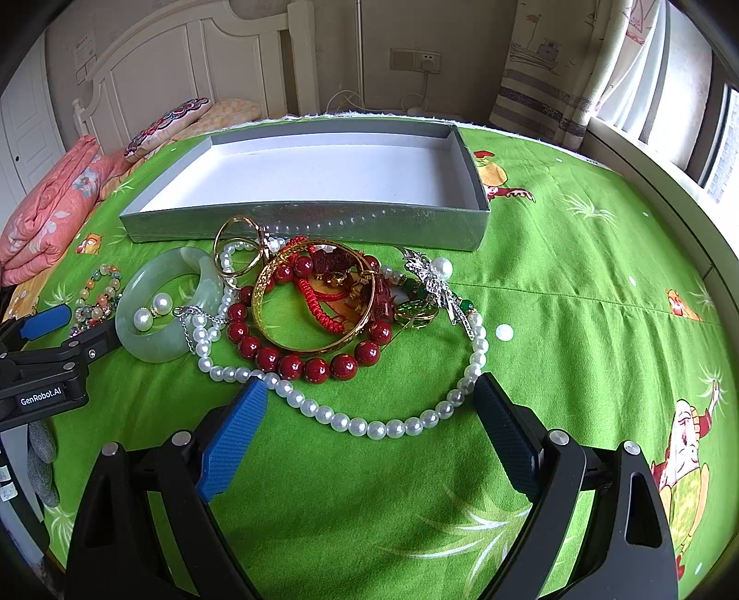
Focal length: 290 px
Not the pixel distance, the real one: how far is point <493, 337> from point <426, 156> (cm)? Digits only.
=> 20.2
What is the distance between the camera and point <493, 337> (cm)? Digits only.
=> 13.2
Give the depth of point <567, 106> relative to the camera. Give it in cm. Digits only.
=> 36.5
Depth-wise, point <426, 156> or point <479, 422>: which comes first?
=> point <479, 422>
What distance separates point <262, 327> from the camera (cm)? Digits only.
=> 12.7
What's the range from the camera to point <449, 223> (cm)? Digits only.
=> 15.3
